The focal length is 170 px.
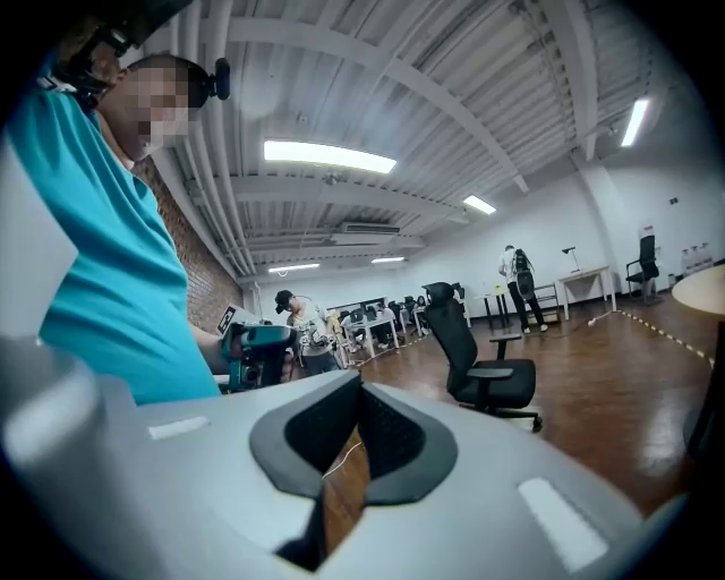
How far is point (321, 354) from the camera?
155.1 cm

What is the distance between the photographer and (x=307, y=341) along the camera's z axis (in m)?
1.525
